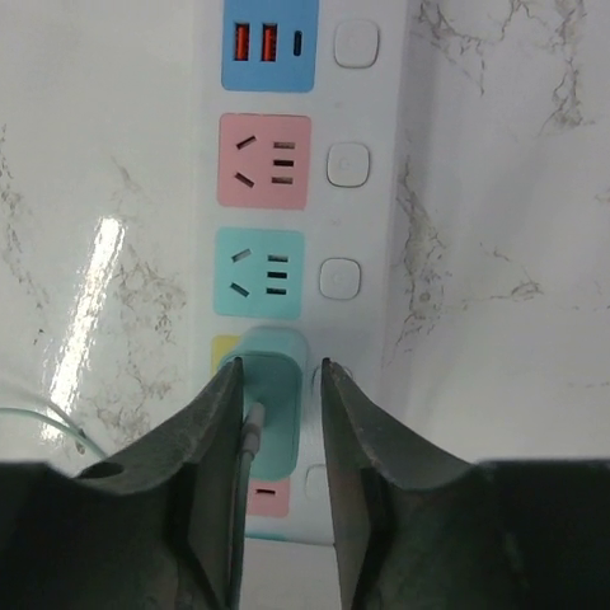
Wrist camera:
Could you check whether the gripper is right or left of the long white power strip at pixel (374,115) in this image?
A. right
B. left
B
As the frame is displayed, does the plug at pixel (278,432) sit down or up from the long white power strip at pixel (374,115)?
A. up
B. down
B
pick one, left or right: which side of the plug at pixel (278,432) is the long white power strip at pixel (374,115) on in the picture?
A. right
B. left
A
